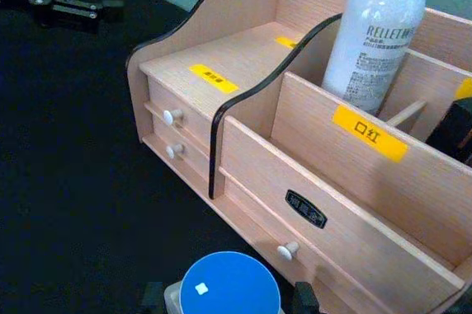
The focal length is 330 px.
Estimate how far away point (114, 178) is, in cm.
30.1
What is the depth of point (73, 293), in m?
0.228
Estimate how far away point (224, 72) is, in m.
0.273
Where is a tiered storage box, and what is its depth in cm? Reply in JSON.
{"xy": [200, 83], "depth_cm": 26.0}
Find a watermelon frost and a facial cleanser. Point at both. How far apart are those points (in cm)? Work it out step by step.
Watermelon frost: at (229, 301), depth: about 17.0 cm
Facial cleanser: at (372, 45), depth: about 19.3 cm
Gap in the image plane: about 16.9 cm
Depth gap = 19.3 - 17.0 = 2.3 cm
Total distance = sqrt(gap in the image plane^2 + depth gap^2) = sqrt(16.9^2 + 2.3^2) = 17.1 cm
